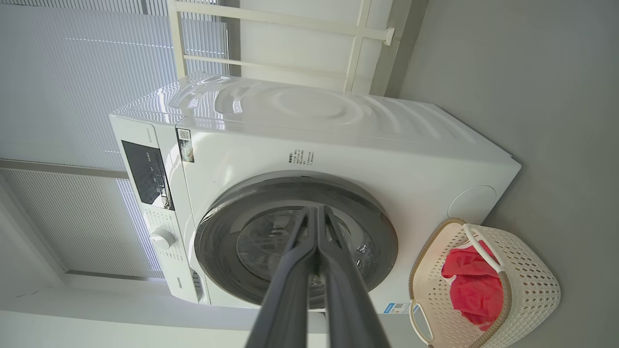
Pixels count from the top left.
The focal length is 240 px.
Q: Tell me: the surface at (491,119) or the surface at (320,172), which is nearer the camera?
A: surface at (320,172)
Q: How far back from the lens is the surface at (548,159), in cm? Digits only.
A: 44.6
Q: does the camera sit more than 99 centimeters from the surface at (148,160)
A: Nope
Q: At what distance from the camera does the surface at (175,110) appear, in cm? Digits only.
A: 47.7
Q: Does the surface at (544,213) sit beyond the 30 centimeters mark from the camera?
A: Yep
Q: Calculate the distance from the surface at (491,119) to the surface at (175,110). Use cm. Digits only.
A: 75.3
